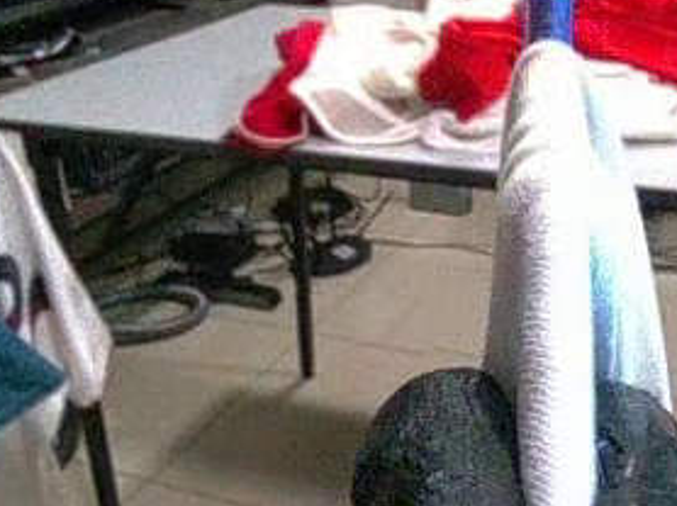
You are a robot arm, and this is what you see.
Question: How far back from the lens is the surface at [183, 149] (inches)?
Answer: Somewhere near 42.4 in.

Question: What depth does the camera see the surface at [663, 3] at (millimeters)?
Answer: It's about 1042 mm away.

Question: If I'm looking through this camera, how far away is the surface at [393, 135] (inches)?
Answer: Looks like 40.1 in.

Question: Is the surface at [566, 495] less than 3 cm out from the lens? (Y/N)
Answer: N

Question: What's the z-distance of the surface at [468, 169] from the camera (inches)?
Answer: The surface at [468, 169] sits about 36.9 in away.

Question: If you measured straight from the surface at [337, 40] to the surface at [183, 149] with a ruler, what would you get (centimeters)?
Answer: Best guess: 20.6 cm.

